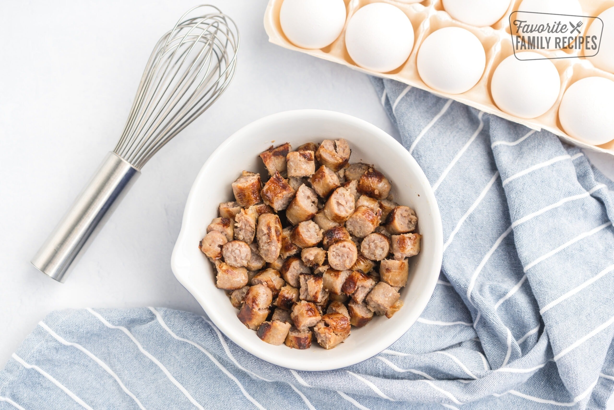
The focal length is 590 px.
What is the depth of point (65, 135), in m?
0.43
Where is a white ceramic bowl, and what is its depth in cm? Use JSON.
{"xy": [248, 159], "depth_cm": 37.2}
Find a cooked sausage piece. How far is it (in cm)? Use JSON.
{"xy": [269, 236], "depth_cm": 34.5}
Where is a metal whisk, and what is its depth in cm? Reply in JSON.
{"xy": [151, 123], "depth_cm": 41.2}
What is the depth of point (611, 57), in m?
0.40
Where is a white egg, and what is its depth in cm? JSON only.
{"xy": [525, 85], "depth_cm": 39.1}
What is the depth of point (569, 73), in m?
0.40
